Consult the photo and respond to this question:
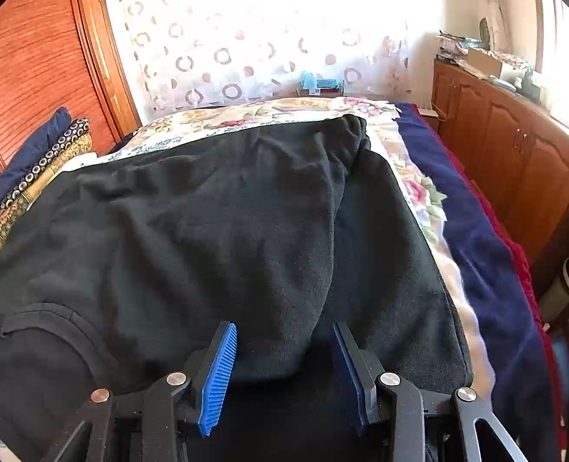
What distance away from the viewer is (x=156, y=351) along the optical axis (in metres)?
0.123

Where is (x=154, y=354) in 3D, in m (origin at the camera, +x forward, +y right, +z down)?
(0.122, -0.070, 0.064)

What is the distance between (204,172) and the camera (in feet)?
0.782

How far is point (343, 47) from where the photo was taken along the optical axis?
1.627m

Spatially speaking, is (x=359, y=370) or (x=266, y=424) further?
(x=266, y=424)

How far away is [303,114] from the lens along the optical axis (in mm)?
1156

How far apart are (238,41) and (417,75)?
1364 millimetres

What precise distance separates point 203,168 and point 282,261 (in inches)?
5.34

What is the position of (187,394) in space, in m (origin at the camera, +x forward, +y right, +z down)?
(0.066, -0.029, 0.048)

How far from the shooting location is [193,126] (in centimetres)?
123.8

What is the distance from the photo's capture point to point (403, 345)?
116mm

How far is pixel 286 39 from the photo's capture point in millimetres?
1644

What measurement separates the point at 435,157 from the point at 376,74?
1.320 m

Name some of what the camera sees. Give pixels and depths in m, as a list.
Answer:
- white curtain [263,45]: 1.689 m
- dark blue blanket [491,261]: 0.479 m

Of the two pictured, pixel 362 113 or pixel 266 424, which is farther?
pixel 362 113

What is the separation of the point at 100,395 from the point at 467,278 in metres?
0.602

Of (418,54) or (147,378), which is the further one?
(418,54)

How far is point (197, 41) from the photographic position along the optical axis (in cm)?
166.6
